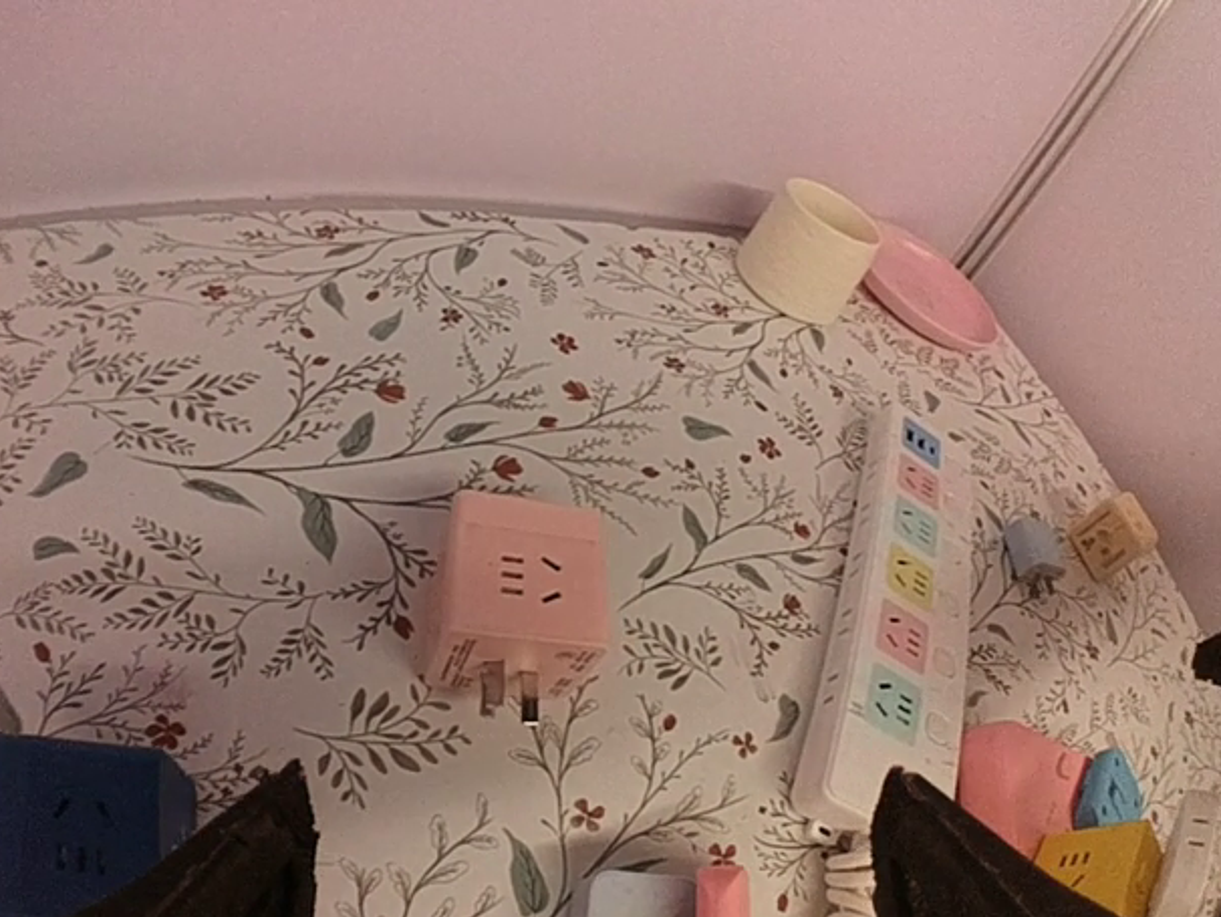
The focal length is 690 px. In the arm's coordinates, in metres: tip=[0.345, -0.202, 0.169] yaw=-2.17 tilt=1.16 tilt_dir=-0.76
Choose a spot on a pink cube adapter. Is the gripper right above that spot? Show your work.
Pink cube adapter: at (514, 589)
Where the gripper would land: (439, 890)
Offset right in the picture ≈ 0.009 m
Offset up in the picture ≈ 0.099 m
Picture right, in the arm's axes = (cos(yaw), sin(yaw)) = (cos(-2.17), sin(-2.17)) = (-0.564, -0.826)
Picture up, in the arm's axes = (-sin(yaw), cos(yaw)) = (0.826, -0.564)
Move = offset right · picture right + offset up · picture up = 0.009 · (-0.564, -0.826) + 0.099 · (0.826, -0.564) = (0.077, -0.063) m
New position = tip + move = (0.345, -0.202) + (0.077, -0.063) = (0.422, -0.265) m
Distance to move = √(0.077² + (-0.063)²) = 0.099 m
Lined up (within 0.02 m)? 0.099 ≥ 0.02, so no
